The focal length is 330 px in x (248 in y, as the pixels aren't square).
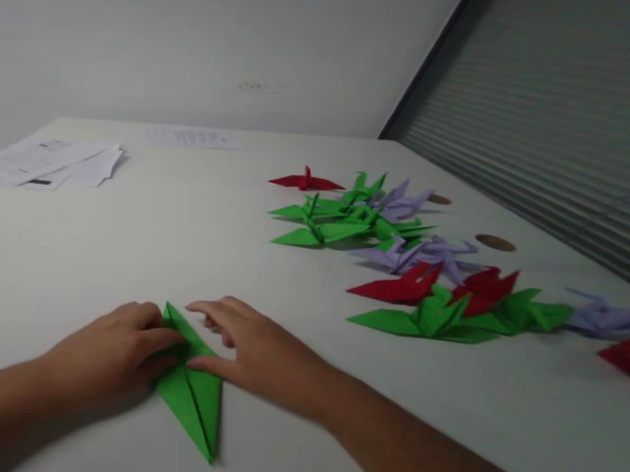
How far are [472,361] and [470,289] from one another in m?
0.141

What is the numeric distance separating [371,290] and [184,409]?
30.9 cm

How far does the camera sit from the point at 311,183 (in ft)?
2.528

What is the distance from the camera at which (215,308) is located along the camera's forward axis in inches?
13.65

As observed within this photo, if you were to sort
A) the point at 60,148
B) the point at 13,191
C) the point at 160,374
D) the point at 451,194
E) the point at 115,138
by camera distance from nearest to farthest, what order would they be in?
the point at 160,374 → the point at 13,191 → the point at 60,148 → the point at 115,138 → the point at 451,194

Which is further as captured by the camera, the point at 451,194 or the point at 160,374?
the point at 451,194

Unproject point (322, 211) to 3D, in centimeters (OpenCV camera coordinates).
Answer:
(1.1, -6.0, 67.8)

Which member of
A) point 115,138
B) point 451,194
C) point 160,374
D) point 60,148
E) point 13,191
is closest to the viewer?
point 160,374

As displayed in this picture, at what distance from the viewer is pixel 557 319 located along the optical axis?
1.971ft

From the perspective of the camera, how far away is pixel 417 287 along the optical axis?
1.779 ft

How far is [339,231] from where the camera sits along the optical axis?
607mm

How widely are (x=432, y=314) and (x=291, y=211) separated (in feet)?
0.921

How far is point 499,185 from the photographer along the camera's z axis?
1.001 metres

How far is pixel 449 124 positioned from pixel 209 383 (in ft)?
3.516

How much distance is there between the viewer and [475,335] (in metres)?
0.543

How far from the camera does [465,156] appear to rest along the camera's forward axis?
3.529 feet

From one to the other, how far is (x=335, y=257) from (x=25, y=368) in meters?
0.449

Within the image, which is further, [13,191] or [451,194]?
[451,194]

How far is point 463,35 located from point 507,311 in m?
0.991

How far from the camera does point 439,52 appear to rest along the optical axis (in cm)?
114.8

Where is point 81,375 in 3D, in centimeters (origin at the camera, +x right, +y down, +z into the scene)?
(-18.3, 15.7, 24.8)

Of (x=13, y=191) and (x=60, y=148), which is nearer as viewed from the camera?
(x=13, y=191)

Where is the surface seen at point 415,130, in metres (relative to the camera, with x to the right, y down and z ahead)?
(0.295, -0.444, 1.232)
